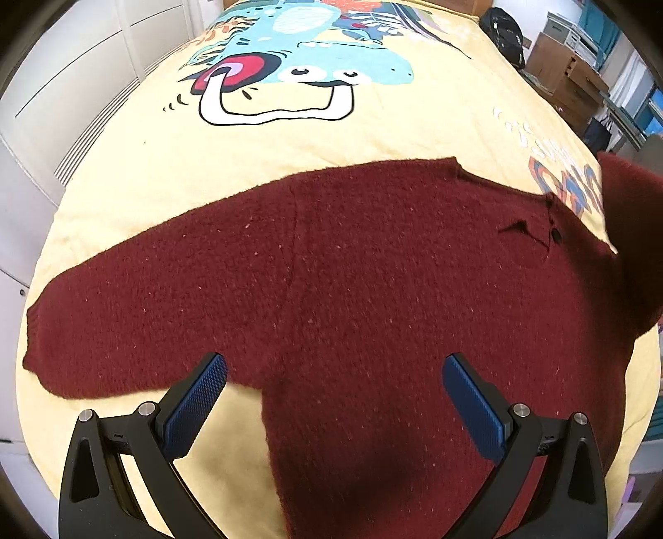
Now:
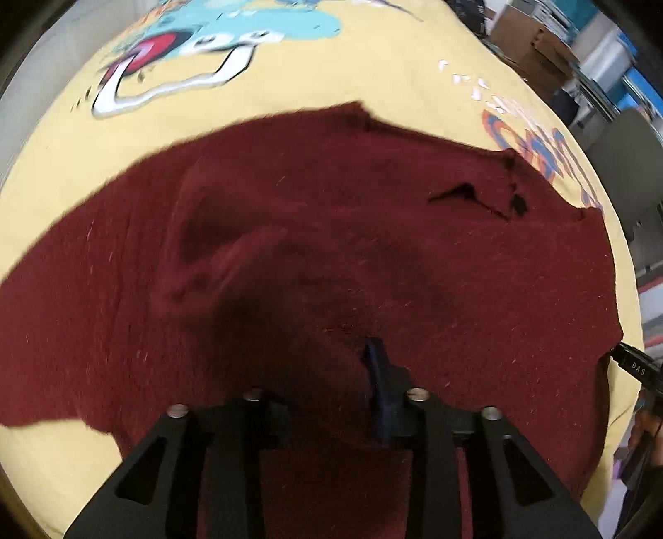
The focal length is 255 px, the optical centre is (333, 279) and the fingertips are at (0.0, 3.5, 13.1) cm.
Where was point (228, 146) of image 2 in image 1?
[372, 179]
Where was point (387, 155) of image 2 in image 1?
[471, 198]
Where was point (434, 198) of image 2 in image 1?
[501, 231]
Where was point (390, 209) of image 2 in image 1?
[475, 239]
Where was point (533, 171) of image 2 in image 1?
[566, 210]
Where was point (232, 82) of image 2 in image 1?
[346, 120]
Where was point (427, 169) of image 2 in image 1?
[496, 209]
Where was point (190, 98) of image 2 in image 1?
[312, 127]
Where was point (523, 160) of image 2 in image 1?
[559, 200]
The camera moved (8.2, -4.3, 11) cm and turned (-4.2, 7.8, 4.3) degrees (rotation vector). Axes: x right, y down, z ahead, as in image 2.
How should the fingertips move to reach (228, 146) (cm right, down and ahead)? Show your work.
In image 1: (372, 179)
Lens distortion: too large to triangulate
Estimated depth ≈ 13.6 cm
Right of the camera ≈ -6.7 cm
Down from the camera ≈ -8.4 cm
From the fingertips = (right, down, depth) − fingertips = (-6.7, -8.4, 13.6) − (0.0, 3.5, 13.1) = (-6.7, -11.9, 0.5) cm
Would the fingertips close on that exact spot? no
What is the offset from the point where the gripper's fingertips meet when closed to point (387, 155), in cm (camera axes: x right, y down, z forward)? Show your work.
In image 1: (471, 198)
Lens distortion: too large to triangulate
Estimated depth ≈ 15.8 cm
Right of the camera ≈ 3.8 cm
Down from the camera ≈ -8.6 cm
From the fingertips = (right, down, depth) − fingertips = (3.8, -8.6, 15.8) − (0.0, 3.5, 13.1) = (3.8, -12.1, 2.7) cm
Would the fingertips close on that exact spot? no
